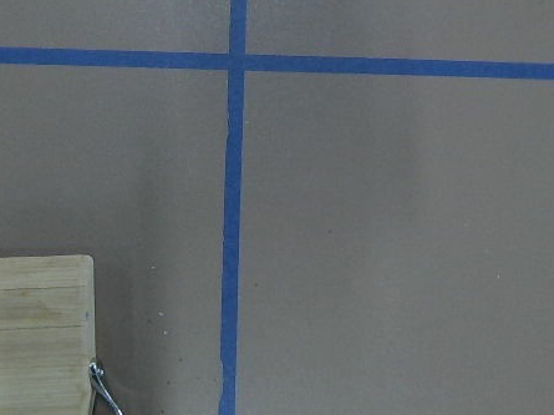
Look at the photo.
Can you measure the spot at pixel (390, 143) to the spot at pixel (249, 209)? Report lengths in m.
0.099 metres
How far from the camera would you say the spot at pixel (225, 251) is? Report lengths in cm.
Around 35.6 centimetres.
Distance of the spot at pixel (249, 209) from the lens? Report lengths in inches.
Depth: 14.2 inches.
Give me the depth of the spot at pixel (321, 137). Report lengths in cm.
About 36.7 centimetres from the camera.
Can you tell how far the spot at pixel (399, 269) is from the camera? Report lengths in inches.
14.3 inches from the camera.
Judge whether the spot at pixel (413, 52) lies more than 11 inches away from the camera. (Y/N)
Y.
